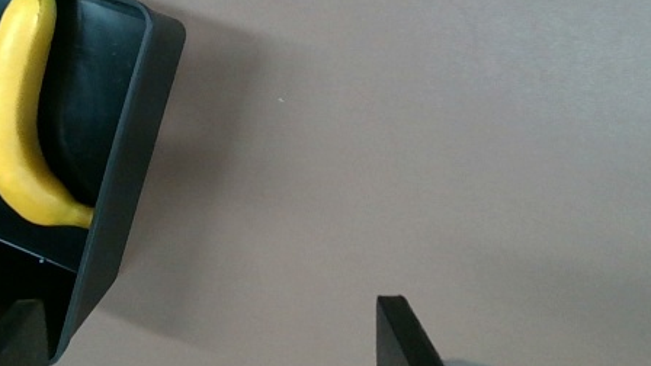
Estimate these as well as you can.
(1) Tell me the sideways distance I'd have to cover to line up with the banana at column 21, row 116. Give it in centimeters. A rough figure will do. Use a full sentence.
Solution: The side-to-side move that centers the gripper on the banana at column 21, row 116 is 16 cm to the left.
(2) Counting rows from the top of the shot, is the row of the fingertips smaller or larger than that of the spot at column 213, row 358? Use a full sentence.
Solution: The row number is smaller for the fingertips.
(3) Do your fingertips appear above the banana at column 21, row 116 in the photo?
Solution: No.
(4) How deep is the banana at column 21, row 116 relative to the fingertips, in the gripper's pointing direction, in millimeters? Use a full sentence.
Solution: In the pointing direction, the distance still to close between the jaws and the banana at column 21, row 116 is 256 mm.
